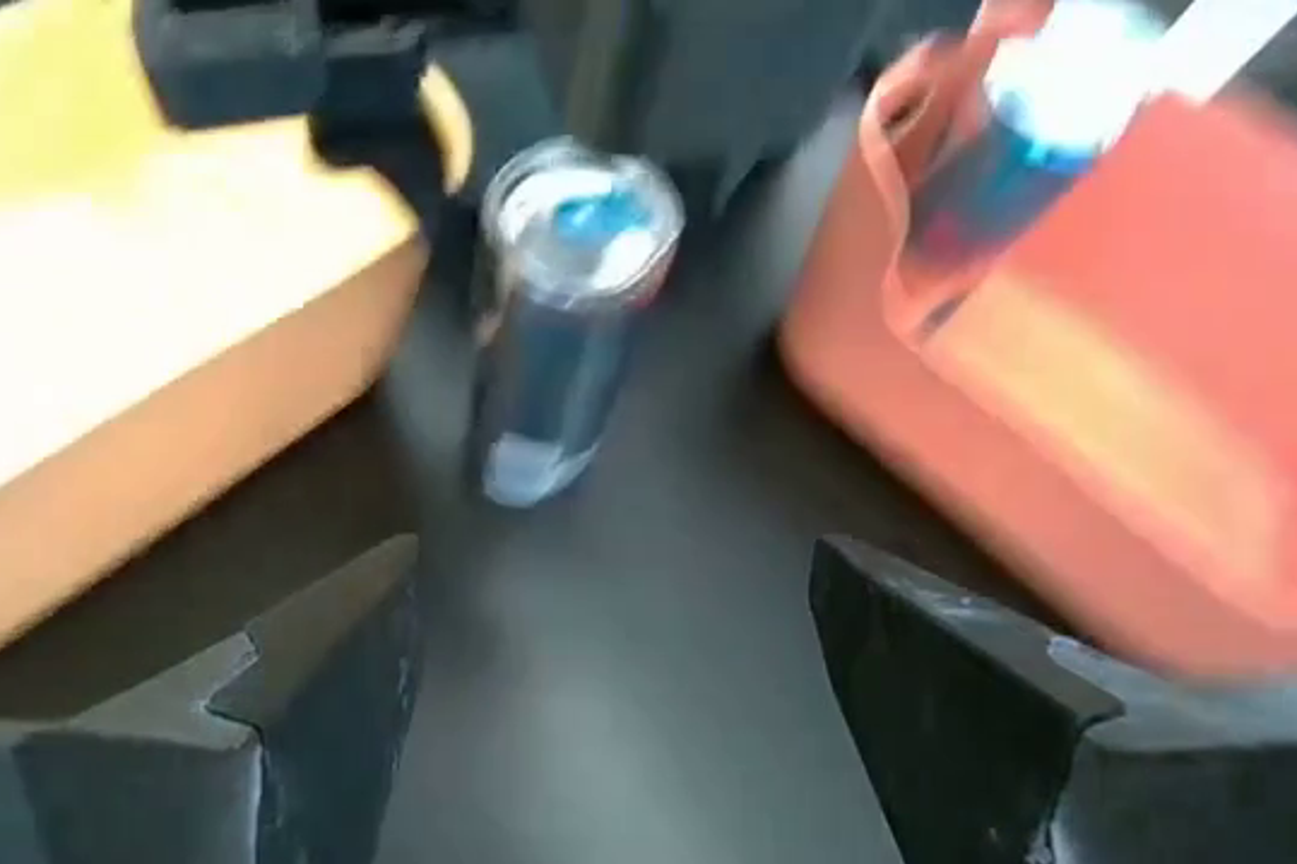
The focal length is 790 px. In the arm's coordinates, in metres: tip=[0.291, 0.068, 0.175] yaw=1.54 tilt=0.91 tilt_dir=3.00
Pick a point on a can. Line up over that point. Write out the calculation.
Can: pixel (1067, 80)
Spot straight below the gripper: (502, 770)
Offset right in the picture ≈ 0.193 m
Offset up in the picture ≈ 0.226 m
Picture right, in the arm's axes = (cos(yaw), sin(yaw)) = (cos(1.54), sin(1.54)) = (0.031, 1.000)
Picture up, in the arm's axes = (-sin(yaw), cos(yaw)) = (-1.000, 0.031)
Move = offset right × picture right + offset up × picture up = 0.193 × (0.031, 1.000) + 0.226 × (-1.000, 0.031) = (-0.220, 0.200) m
Target = tip + move = (0.291, 0.068) + (-0.220, 0.200) = (0.071, 0.268) m
Length of the move = √((-0.220)² + 0.200²) = 0.297 m
Lined up before the move (within 0.02 m)? 0.297 ≥ 0.02, so no
